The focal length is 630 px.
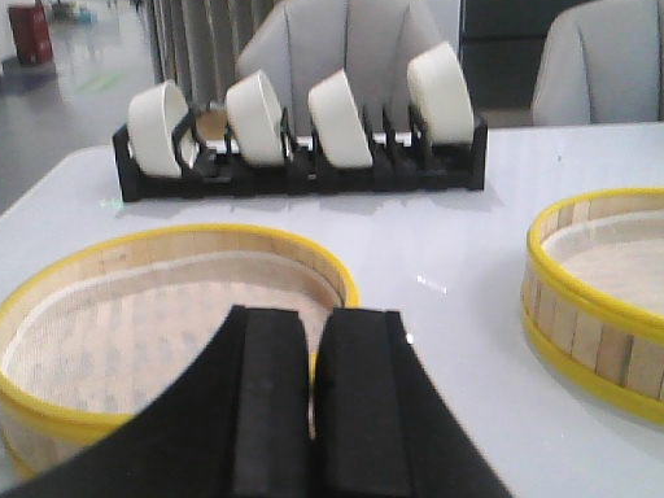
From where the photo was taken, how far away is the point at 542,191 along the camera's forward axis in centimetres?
70.7

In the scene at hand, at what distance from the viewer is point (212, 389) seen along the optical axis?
0.287 ft

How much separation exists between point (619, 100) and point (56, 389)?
99.1 cm

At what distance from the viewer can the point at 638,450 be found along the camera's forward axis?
0.365 metres

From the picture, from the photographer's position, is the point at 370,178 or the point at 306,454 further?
the point at 370,178

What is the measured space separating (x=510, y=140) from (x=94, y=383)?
26.13 inches

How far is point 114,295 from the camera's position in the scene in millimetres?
473

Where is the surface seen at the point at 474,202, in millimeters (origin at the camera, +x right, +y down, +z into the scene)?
(152, -49, 683)

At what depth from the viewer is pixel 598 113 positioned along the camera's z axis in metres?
1.057

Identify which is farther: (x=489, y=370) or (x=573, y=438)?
(x=489, y=370)

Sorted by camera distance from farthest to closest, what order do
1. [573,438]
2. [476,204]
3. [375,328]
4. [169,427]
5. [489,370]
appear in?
[476,204] > [489,370] > [573,438] > [375,328] > [169,427]

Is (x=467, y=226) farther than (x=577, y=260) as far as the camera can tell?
Yes

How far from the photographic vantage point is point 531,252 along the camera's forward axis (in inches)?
17.46

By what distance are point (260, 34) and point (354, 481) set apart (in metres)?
1.547

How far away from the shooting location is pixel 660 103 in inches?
42.34

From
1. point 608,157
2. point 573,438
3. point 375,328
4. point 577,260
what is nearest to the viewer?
point 375,328

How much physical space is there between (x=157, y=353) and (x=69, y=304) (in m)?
0.086

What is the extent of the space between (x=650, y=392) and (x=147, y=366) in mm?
298

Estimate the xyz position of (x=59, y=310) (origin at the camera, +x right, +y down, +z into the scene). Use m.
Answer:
(-0.189, 0.043, 0.441)

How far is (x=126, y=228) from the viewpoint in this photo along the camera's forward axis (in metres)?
0.645

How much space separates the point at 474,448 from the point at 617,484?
12.11 inches

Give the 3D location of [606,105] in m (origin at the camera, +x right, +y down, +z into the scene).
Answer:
(0.453, -0.237, 1.059)

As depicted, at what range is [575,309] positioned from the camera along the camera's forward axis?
1.298ft
